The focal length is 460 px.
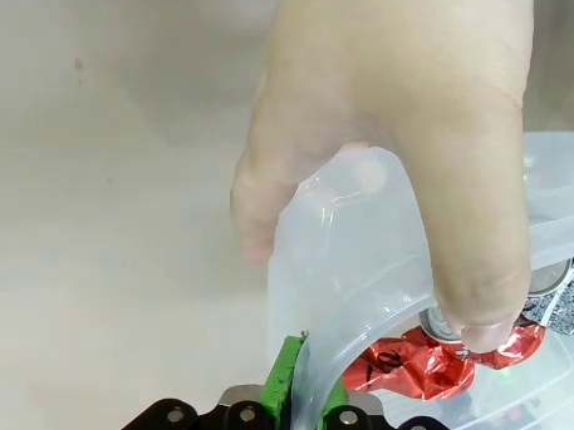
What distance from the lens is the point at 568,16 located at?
361mm

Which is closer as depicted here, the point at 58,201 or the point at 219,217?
the point at 58,201

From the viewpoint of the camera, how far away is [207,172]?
1.132 ft

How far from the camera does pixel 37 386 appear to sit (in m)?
0.397

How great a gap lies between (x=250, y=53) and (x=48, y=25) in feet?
0.467

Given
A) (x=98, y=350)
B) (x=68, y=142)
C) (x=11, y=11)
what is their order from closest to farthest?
(x=11, y=11)
(x=68, y=142)
(x=98, y=350)

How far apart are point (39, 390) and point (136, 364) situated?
0.115 m

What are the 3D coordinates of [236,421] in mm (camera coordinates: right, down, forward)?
(-12, 51, 105)

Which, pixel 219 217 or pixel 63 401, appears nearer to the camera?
pixel 219 217

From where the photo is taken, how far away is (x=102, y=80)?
0.944 feet

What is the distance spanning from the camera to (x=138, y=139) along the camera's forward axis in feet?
1.039

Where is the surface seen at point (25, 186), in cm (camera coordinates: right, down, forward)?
(-19.6, -2.5, 30.4)

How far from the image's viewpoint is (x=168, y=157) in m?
0.330

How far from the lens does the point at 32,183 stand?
30.5 centimetres

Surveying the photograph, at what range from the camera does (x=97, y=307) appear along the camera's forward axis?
1.228 ft

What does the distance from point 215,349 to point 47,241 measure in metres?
0.198

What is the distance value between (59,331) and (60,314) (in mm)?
22

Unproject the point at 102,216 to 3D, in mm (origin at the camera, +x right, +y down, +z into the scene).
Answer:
(-144, -1, 336)

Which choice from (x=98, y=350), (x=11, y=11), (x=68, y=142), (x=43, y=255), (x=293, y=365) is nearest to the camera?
(x=293, y=365)

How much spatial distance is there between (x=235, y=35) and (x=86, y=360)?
1.071 feet

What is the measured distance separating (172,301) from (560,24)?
45.7cm

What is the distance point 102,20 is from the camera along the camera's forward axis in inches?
10.55

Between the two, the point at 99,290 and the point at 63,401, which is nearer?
the point at 99,290
